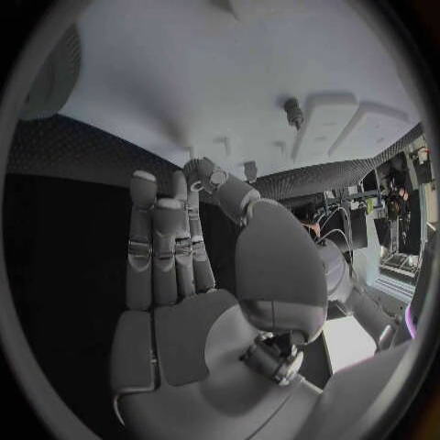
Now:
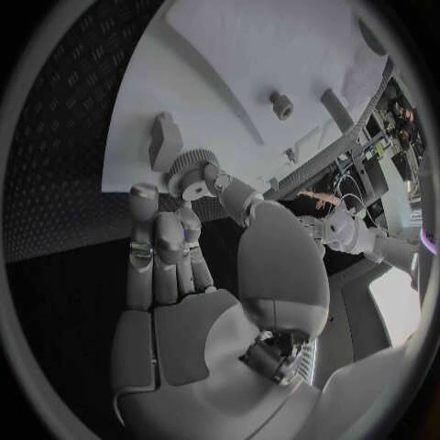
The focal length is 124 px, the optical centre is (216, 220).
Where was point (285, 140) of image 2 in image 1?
[291, 49]
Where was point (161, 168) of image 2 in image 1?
moved
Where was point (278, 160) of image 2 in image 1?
[265, 117]
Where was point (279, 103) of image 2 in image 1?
moved
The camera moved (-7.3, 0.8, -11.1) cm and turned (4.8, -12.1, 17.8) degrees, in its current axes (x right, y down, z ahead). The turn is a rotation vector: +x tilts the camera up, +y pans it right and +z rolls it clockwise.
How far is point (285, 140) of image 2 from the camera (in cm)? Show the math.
In image 1: (291, 49)
Lens distortion: too large to triangulate
Estimated depth: about 14.5 cm
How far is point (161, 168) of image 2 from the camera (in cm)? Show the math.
In image 1: it moved, so can't triangulate
Estimated depth: about 6.8 cm
